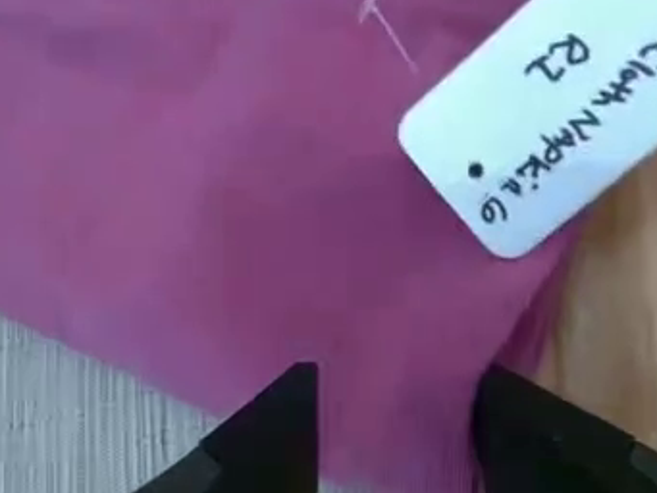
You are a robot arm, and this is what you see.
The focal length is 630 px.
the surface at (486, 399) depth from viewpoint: 9.5 cm
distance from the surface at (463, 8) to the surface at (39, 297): 13.8 cm
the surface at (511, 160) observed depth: 11.4 cm
